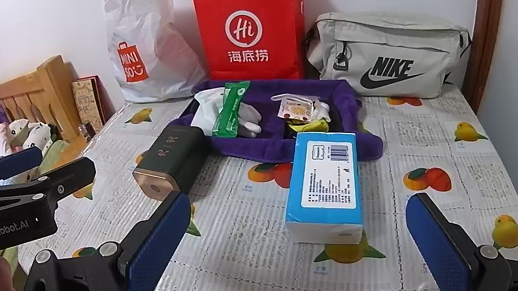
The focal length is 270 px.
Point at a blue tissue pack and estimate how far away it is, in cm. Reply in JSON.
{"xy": [325, 185], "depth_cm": 32.0}
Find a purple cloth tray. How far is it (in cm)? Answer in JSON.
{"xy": [349, 101], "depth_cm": 50.6}
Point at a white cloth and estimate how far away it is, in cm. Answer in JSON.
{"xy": [206, 101], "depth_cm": 48.3}
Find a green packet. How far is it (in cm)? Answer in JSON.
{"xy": [231, 108], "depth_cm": 47.4}
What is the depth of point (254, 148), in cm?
43.0
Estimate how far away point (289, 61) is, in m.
0.583
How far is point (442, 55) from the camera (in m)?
0.523
